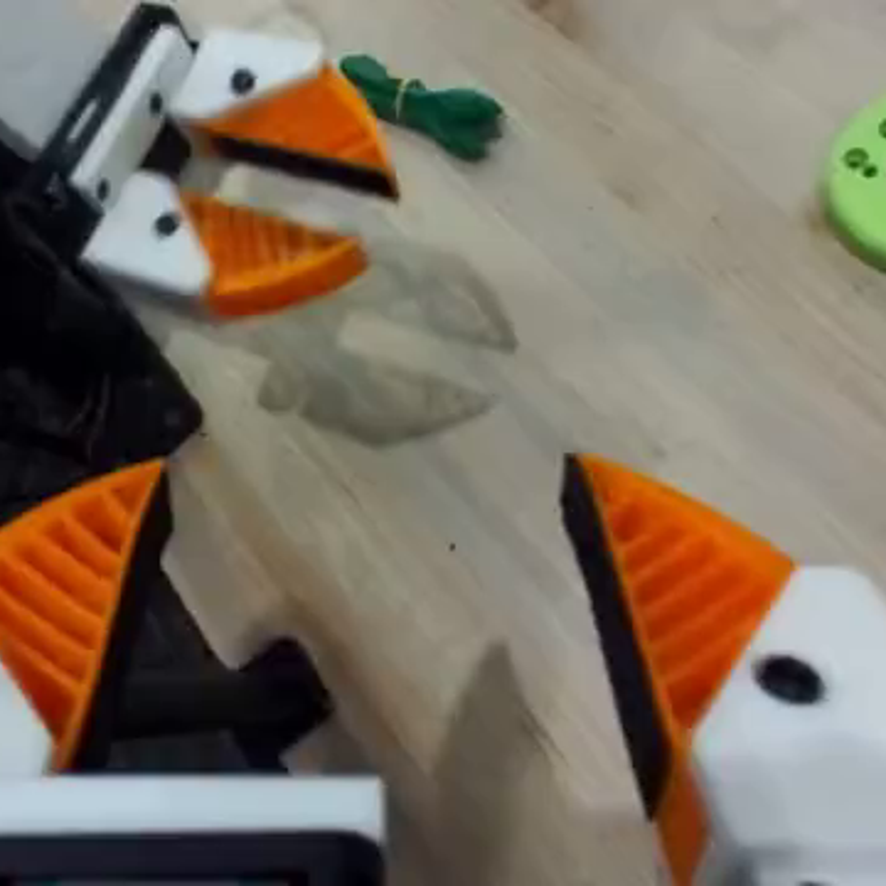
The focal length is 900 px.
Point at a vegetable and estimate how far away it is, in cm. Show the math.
Pixel: (427, 104)
Edges: (338, 59), (499, 140)
Size in pixels = sqrt((499 - 338)**2 + (140 - 59)**2) = 180 px
Physical size ~ 10.4 cm
Distance from the camera = focal length * physical size / size in pixels = 900 * 10.4 / 180 = 52.0 cm
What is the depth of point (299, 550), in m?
0.475
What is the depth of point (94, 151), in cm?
32.3
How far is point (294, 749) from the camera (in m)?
0.449
